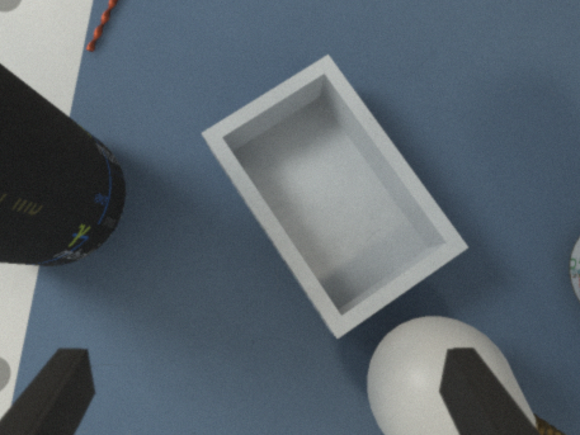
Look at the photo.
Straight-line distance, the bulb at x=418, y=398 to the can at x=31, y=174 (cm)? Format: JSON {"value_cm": 14.4}
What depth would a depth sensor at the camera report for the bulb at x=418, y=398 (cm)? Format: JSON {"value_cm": 14.9}
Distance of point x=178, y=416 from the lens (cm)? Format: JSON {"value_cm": 19.5}
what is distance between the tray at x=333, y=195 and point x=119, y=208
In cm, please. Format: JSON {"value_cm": 9.9}
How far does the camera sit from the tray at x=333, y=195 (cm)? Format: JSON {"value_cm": 20.8}
